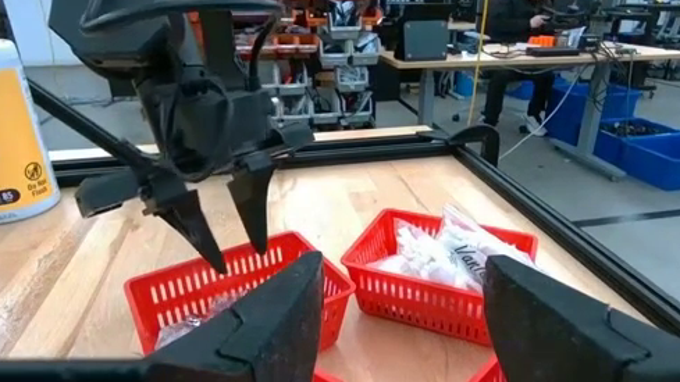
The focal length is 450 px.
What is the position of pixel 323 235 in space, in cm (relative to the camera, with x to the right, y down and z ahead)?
(-1.9, 5.2, 52.9)

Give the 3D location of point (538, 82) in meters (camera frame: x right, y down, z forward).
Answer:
(1.451, -0.790, 3.211)

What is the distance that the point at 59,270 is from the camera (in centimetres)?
47.6

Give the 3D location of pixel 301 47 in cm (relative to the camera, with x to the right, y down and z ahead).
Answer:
(-18.4, -68.3, 215.4)

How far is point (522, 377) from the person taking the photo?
0.08 meters

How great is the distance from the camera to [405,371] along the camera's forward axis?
1.112ft

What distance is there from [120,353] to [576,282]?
41.8 cm

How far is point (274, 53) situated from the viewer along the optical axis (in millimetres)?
2192

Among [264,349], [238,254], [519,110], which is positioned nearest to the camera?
[264,349]

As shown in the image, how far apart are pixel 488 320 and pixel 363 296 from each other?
297 millimetres

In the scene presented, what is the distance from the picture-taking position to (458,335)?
365mm

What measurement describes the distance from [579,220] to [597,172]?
72.4 centimetres

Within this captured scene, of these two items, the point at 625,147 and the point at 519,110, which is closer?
the point at 625,147

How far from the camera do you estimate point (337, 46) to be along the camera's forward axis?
2.16 m

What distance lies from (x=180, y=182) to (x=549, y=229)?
1.364ft

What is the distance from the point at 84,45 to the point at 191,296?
0.22 metres

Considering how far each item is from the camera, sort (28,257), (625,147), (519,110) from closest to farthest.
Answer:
(28,257)
(625,147)
(519,110)

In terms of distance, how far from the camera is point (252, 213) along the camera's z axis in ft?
1.21

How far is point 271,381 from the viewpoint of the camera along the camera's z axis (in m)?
0.07

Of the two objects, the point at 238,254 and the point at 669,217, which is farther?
the point at 669,217

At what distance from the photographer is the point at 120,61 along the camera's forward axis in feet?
0.88

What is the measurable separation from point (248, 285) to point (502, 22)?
286.1 cm

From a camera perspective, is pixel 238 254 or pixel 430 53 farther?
pixel 430 53
